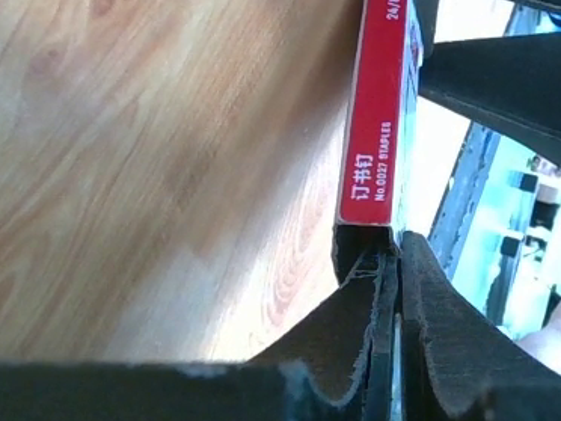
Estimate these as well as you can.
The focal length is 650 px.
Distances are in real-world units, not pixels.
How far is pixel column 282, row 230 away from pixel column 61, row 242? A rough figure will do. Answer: Around 3 in
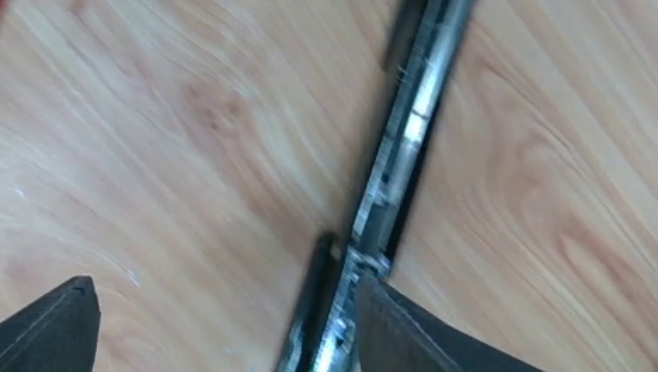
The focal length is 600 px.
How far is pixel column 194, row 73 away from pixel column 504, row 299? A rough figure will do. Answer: Around 7 in
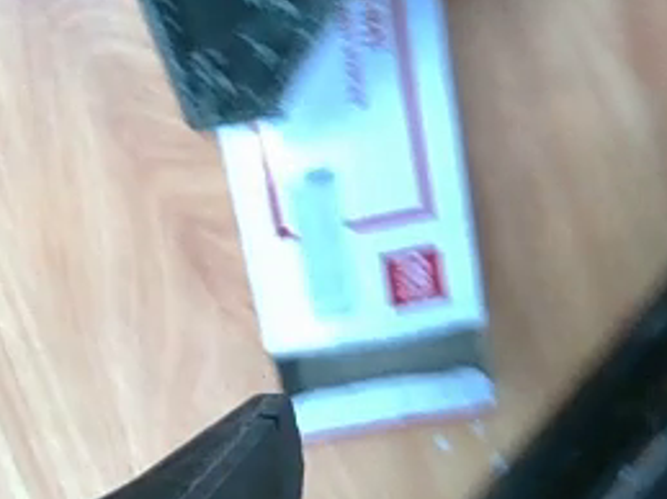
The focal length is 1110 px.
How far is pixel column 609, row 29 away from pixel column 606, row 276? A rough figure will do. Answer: Around 2 in
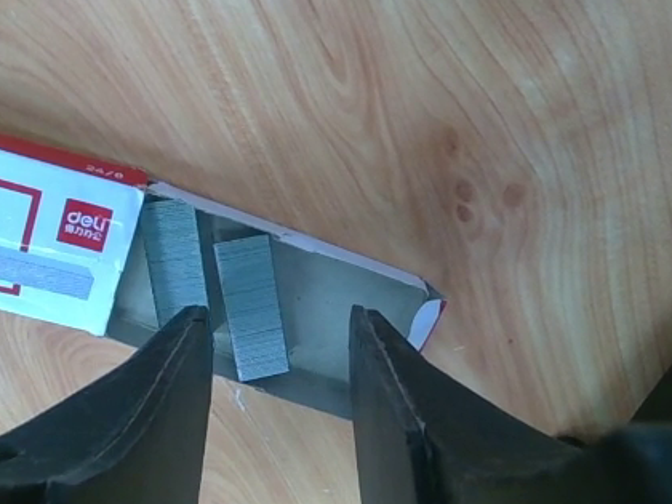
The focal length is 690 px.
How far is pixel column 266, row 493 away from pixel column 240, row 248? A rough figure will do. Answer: Around 3 in
